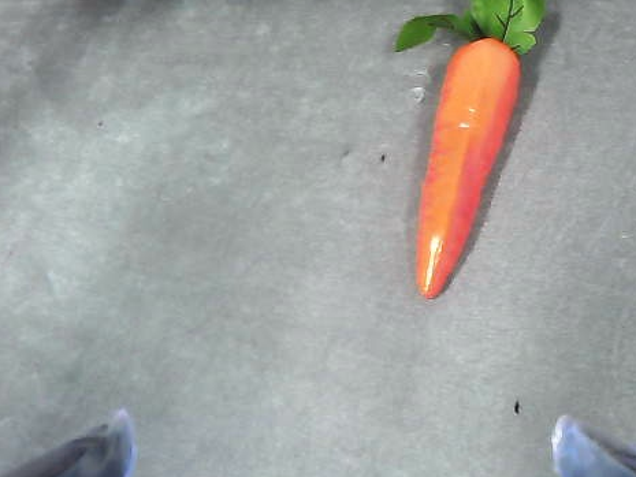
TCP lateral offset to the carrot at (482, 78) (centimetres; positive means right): 6.9
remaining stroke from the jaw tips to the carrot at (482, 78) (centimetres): 22.5
